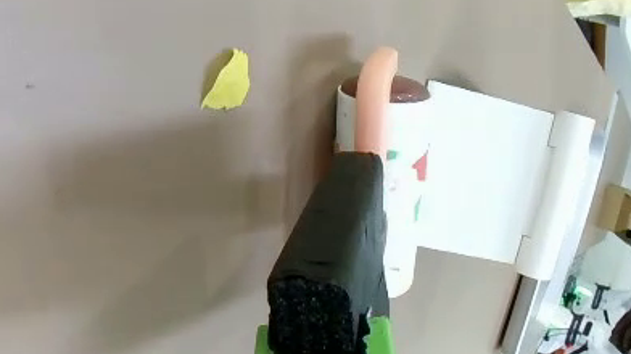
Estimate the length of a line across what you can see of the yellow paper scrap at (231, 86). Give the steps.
Actual span ≈ 2.1 cm
Opposite edges: (218, 109), (247, 60)
Span in pixels = √((247 − 218)² + (109 − 60)²) = 57 px
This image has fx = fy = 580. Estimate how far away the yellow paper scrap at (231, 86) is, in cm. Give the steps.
Depth = focal length × actual span / span in pixels = 580 × 2.1 / 57 = 21.4 cm
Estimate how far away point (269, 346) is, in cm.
13.2
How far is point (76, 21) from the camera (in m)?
0.149
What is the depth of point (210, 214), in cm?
22.2
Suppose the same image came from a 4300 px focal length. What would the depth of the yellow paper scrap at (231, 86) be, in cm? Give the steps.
Depth = focal length × actual span / span in pixels = 4300 × 2.1 / 57 = 158.4 cm
